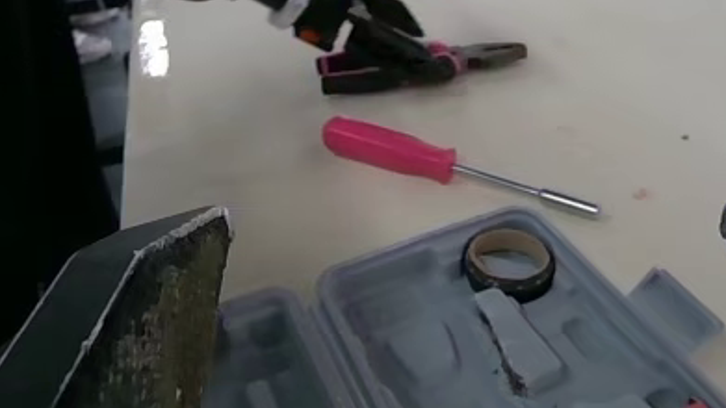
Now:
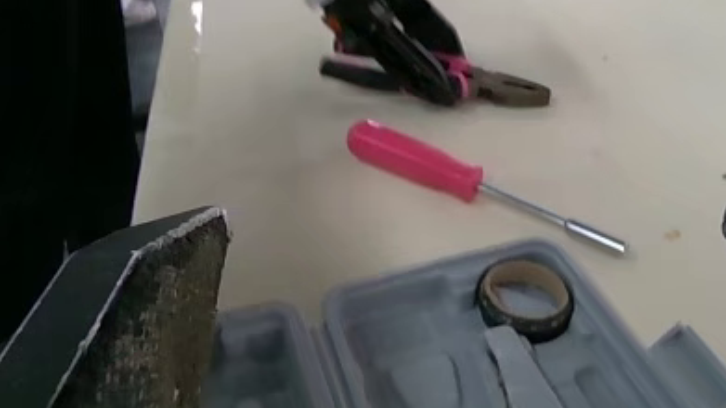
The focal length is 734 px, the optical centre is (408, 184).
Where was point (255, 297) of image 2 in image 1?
[253, 285]
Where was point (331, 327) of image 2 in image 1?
[328, 304]
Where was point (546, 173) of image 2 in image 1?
[516, 150]
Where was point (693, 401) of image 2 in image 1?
[675, 337]
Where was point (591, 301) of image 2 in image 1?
[571, 258]
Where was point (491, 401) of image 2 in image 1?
[486, 358]
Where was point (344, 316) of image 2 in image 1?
[339, 295]
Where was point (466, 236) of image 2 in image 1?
[447, 214]
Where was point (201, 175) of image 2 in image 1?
[184, 182]
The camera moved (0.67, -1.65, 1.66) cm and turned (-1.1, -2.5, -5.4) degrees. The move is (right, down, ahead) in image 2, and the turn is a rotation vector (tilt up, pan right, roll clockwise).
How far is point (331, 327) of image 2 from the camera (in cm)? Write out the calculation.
Same point in image 1: (328, 304)
Lens distortion: small
With the camera's turn undone = (328, 304) rotated by (1.1, 2.5, 5.4) degrees = (350, 283)
Shift in y = 283 - 327 = -44 px
Pixels from centre = 283 - 184 = 99 px
Depth = (focal length * move down - pixels from centre * move ahead) / shift = (734 * (-1.65) - 99 * 1.66) / (-44) = (-1211.1 - 164.34) / (-44) = -1375.44 / (-44) = 31.3 cm
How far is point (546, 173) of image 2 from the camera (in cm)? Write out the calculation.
Same point in image 1: (516, 150)
Lens distortion: small
With the camera's turn undone = (516, 150) rotated by (1.1, 2.5, 5.4) degrees = (552, 147)
Shift in y = 147 - 173 = -26 px
Pixels from centre = 147 - 184 = -37 px
Depth = (focal length * move down - pixels from centre * move ahead) / shift = (734 * (-1.65) - (-37) * 1.66) / (-26) = (-1211.1 - (-61.42)) / (-26) = -1149.68 / (-26) = 44.2 cm
